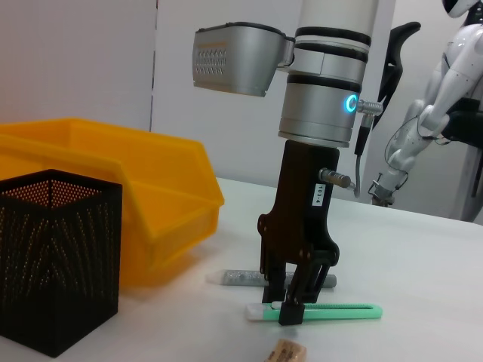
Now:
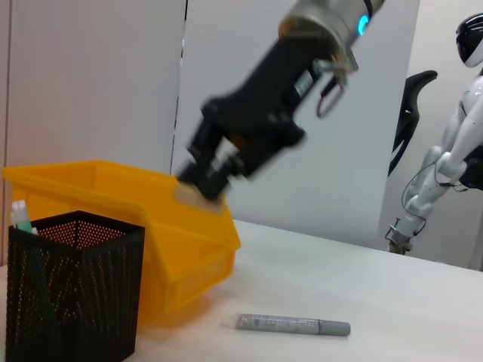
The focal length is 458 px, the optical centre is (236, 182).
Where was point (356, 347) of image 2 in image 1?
[342, 298]
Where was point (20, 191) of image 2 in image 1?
out of view
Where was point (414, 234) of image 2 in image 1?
[396, 188]
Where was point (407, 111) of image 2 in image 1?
[390, 64]
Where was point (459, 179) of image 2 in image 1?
[441, 132]
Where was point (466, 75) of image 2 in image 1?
[450, 25]
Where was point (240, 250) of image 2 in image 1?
[223, 207]
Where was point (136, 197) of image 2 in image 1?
[114, 155]
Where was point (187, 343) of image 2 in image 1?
[172, 301]
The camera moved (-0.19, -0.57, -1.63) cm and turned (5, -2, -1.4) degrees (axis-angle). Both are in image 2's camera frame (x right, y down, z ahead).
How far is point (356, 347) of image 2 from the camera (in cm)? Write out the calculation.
In image 1: (342, 298)
Lens distortion: small
With the camera's turn undone = (342, 298) rotated by (-5, 2, 1.4) degrees = (359, 346)
Disparity in x = 359 − 356 = 3 px, too small to triangulate
Depth by eye ≈ 44.6 cm
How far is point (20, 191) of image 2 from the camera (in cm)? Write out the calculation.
In image 1: out of view, so can't triangulate
Depth by eye ≈ 47.4 cm
